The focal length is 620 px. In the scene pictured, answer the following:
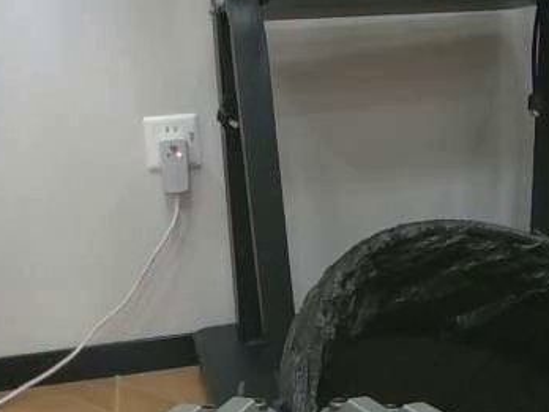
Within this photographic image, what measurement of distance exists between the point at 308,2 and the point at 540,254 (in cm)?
55.3

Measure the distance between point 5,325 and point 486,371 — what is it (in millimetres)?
891

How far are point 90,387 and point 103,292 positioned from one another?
0.520ft

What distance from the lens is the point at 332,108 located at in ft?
3.394

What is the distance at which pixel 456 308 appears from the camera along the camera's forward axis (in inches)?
11.32

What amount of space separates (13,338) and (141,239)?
268 mm

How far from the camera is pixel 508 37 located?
1074 millimetres

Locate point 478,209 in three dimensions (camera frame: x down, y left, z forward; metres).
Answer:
(0.007, -0.365, 1.122)

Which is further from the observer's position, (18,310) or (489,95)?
(489,95)

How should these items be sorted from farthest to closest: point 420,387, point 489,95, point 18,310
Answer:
point 489,95 → point 18,310 → point 420,387

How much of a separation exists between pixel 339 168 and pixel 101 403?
544mm

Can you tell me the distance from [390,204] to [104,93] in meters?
0.508

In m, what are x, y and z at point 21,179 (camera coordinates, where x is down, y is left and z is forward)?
(-0.041, 0.393, 0.958)

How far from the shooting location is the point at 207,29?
3.198 feet

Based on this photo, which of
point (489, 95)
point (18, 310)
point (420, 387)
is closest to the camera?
point (420, 387)

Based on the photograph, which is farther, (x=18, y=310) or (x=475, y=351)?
(x=18, y=310)

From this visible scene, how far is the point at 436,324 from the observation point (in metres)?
0.292

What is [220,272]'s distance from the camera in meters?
1.051

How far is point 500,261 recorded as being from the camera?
0.902ft

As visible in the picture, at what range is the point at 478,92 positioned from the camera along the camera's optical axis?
1083 millimetres

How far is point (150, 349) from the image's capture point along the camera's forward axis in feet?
3.435

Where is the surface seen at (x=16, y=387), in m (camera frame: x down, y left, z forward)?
(0.302, 0.429, 1.002)

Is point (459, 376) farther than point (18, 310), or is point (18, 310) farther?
point (18, 310)
